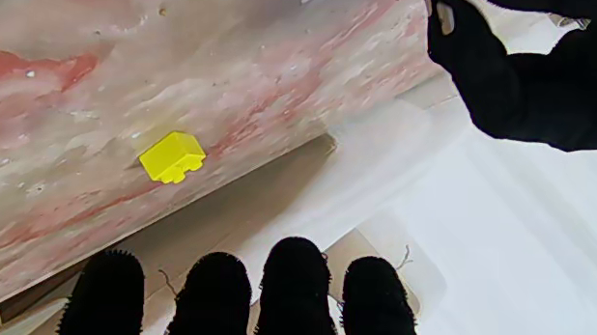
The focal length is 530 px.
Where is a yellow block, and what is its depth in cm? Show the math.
Pixel: (173, 156)
Edges: (150, 175), (196, 142)
Apparent size = sqrt((196 - 150)**2 + (175 - 142)**2) = 57 px
Actual size ~ 3.8 cm
Depth = focal length * actual size / apparent size = 530 * 3.8 / 57 = 35.3 cm
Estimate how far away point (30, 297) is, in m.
0.487
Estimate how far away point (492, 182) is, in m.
0.721
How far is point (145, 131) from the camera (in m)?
0.318
